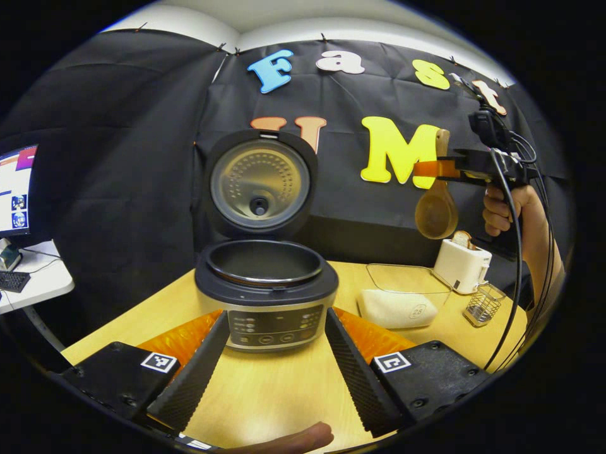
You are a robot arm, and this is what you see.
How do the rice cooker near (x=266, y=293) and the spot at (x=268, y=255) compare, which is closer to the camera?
The rice cooker near (x=266, y=293) is the nearer one.
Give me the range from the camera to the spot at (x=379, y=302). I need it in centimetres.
Estimated at 35.3 centimetres.
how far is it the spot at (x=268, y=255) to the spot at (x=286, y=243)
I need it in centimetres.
Around 4.3 centimetres, point to point.
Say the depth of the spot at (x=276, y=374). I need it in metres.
Depth: 0.198 metres.
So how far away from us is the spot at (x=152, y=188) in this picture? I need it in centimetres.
Somewhere near 60.0 centimetres.
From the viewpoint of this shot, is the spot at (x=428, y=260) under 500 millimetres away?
no
